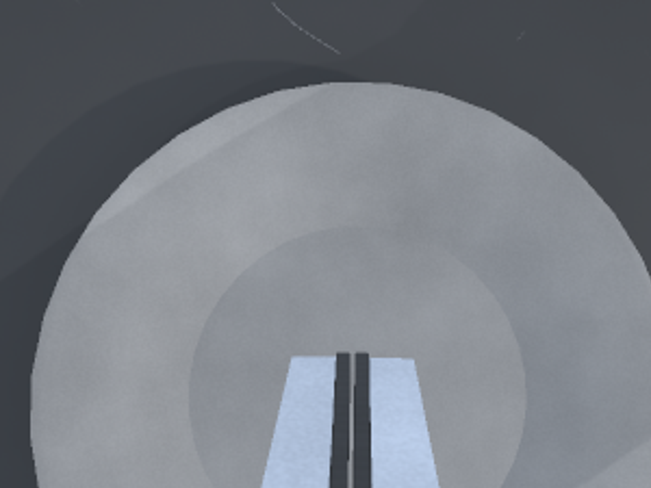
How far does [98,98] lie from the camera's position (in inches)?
8.44

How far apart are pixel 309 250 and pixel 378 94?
51 millimetres

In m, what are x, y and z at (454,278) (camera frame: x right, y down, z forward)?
(0.040, 0.011, 0.209)

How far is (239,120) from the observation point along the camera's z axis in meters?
0.196

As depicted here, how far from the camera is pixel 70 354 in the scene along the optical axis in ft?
0.603

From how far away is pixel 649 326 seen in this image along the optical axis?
0.638ft

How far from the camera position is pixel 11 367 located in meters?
0.200

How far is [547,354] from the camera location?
204 millimetres

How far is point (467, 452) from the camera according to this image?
20.0cm

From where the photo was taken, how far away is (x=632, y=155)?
0.224 meters

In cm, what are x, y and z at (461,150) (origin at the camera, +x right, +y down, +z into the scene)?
(4.1, -2.8, 20.3)

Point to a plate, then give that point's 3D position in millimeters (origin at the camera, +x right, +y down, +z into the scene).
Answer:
[380, 274], at (17, 10, 207)

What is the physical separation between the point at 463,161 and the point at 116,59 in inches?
4.44
